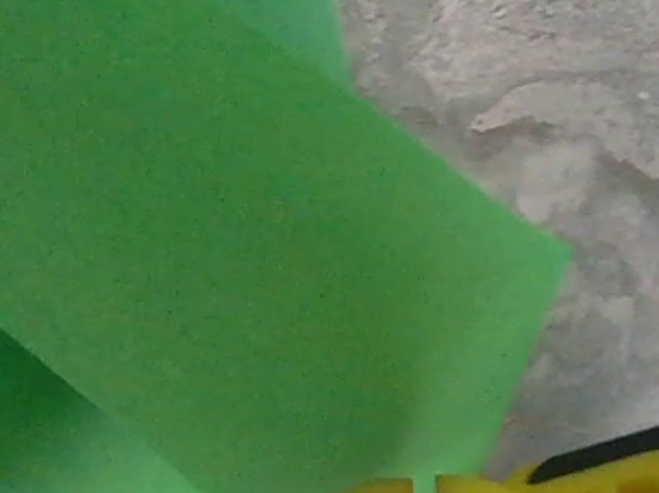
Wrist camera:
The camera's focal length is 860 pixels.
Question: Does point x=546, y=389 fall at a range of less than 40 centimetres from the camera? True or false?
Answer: true

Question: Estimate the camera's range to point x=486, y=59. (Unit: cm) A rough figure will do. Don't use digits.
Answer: fourteen centimetres

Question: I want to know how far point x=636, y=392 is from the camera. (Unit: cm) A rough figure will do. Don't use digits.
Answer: twenty centimetres

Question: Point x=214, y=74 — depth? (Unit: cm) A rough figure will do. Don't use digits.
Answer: eight centimetres

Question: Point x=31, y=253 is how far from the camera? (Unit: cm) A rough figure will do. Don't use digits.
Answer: eight centimetres

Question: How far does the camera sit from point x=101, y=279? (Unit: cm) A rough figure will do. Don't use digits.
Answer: eight centimetres

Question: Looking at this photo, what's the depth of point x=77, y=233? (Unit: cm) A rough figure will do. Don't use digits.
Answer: eight centimetres

